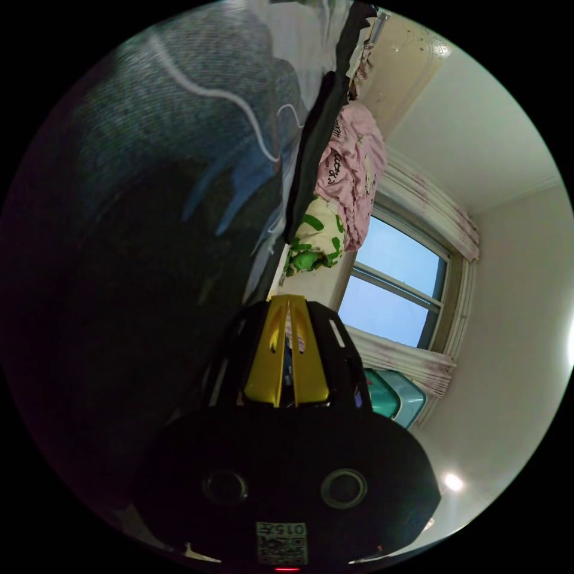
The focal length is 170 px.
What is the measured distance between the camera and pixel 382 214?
181.4 cm

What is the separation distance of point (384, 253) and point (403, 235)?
45.2 cm

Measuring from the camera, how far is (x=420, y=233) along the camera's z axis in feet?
5.941

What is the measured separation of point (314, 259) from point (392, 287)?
1218 mm

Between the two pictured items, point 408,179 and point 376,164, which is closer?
point 376,164

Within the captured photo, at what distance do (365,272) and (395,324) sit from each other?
743 millimetres

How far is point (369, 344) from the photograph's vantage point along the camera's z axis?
4.506ft

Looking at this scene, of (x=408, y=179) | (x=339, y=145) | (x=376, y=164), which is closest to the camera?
(x=339, y=145)

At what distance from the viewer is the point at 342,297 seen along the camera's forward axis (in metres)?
1.613

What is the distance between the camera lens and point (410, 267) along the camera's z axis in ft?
5.953

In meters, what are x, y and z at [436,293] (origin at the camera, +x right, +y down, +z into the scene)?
(2.074, 0.023, 1.817)

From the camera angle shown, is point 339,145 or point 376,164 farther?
point 376,164

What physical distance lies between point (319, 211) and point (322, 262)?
56.2 centimetres

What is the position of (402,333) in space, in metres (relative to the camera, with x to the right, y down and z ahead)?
(1.405, 0.506, 1.753)

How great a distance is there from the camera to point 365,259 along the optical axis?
178.9 cm

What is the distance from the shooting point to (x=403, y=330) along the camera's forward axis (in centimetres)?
175.5

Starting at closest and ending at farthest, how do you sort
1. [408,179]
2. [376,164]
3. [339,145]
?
[339,145] → [376,164] → [408,179]

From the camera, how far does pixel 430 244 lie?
1.838m

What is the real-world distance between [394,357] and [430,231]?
5.598ft

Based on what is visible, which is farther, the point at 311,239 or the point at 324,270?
the point at 324,270

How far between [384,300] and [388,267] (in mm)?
404

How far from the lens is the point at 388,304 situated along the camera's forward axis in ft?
5.783

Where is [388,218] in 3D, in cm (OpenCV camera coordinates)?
(128.3, -94.8, 181.7)
